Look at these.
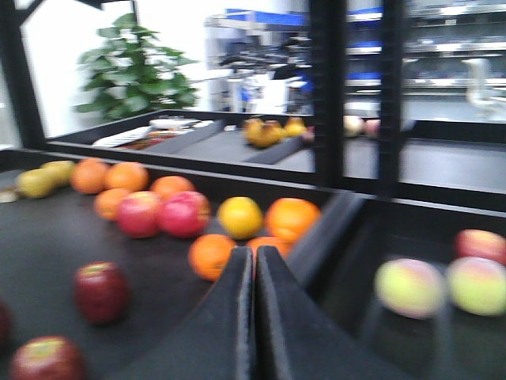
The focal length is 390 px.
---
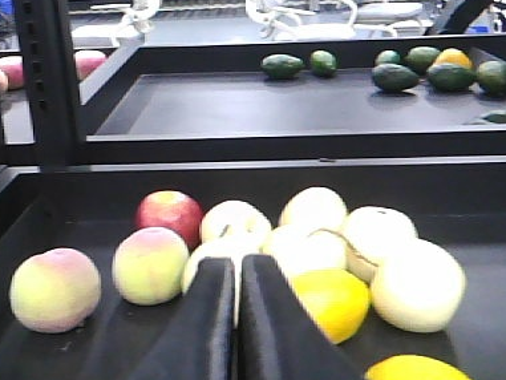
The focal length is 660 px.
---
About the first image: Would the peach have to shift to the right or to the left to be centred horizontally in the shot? left
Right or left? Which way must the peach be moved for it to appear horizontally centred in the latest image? right
